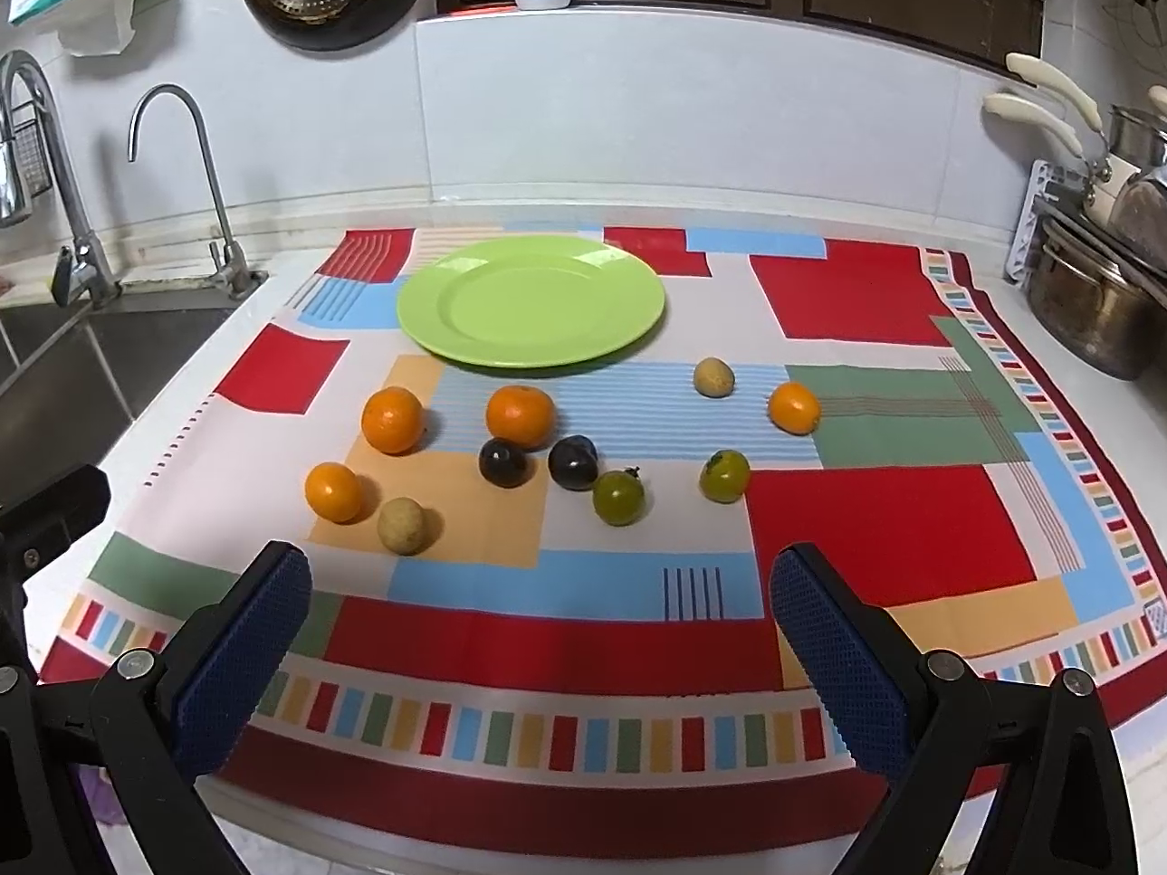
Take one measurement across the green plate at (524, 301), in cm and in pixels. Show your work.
True span: about 21.8 cm
Edge pixels: (397, 301), (664, 301)
Span in the image = 664 - 397 = 267 px
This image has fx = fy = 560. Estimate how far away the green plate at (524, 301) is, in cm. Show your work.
Distance = focal length * true span / span in the image = 560 * 21.8 / 267 = 45.7 cm
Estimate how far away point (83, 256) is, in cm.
54.9
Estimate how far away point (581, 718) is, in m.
0.201
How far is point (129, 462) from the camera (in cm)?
32.7
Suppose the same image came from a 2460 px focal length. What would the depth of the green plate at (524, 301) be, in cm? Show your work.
Distance = focal length * true span / span in the image = 2460 * 21.8 / 267 = 200.9 cm
